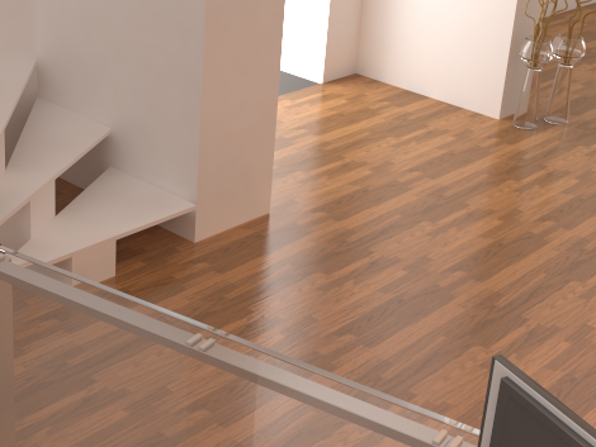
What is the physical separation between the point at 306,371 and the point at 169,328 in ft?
1.27

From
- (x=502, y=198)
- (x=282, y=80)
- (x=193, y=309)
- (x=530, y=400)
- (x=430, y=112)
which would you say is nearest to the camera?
(x=530, y=400)

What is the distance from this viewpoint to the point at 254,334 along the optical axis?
14.3 feet

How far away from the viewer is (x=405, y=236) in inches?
207

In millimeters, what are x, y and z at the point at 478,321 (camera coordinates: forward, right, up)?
(4585, 734, -395)

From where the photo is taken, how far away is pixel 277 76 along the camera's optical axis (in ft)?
16.7

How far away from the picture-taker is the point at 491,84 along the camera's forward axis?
6826 millimetres

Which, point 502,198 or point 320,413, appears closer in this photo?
point 320,413

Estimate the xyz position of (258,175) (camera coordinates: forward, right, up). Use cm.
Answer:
(522, -19, 22)

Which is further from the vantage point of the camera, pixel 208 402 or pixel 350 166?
pixel 350 166

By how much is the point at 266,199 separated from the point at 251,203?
0.11 meters

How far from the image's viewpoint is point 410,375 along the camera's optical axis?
13.7 ft

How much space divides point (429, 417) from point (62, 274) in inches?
44.0

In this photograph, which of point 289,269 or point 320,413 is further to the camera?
point 289,269

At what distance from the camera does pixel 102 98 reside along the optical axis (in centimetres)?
518

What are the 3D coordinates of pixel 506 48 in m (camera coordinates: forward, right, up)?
(6.69, 1.25, 1.05)

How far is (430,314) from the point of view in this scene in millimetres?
4602

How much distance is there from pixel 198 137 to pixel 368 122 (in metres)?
2.02

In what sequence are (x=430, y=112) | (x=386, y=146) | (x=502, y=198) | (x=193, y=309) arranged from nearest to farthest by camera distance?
1. (x=193, y=309)
2. (x=502, y=198)
3. (x=386, y=146)
4. (x=430, y=112)

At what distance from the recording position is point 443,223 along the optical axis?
17.8 feet

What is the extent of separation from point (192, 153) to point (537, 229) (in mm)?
1743

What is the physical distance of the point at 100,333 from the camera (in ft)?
9.38

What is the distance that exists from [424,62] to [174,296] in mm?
3140
